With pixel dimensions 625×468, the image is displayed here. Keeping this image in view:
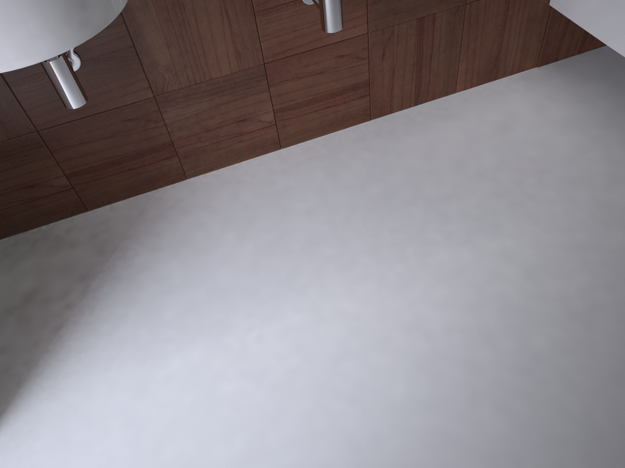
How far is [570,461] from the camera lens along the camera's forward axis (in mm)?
1073

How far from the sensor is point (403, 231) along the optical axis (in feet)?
4.89

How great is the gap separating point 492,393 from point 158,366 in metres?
0.77

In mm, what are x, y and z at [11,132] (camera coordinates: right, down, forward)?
(-780, -264, 1404)

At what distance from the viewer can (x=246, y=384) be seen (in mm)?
1249

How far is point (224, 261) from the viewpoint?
1.49 m

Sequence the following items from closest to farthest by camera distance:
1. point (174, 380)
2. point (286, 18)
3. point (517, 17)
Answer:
point (174, 380)
point (286, 18)
point (517, 17)

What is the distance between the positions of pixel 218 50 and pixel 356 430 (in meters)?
1.01

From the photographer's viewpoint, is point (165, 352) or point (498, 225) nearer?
point (165, 352)

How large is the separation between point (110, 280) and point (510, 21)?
1443mm

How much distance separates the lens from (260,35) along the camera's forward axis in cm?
145

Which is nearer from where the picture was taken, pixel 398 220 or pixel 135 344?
pixel 135 344

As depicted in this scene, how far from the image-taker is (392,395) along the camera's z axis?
1.20 m

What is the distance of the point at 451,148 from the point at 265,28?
0.67 metres

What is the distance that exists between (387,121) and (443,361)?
87cm

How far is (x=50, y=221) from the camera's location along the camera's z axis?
1.65m

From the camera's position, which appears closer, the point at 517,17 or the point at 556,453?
the point at 556,453

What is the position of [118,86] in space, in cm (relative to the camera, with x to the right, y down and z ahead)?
(-51, -38, 141)

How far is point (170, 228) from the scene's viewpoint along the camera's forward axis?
1588 mm

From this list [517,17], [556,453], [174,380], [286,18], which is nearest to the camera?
[556,453]

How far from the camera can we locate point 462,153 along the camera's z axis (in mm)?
1660

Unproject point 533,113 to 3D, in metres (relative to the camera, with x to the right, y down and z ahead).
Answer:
(0.71, -0.39, 1.74)

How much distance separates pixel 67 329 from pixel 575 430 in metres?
1.22
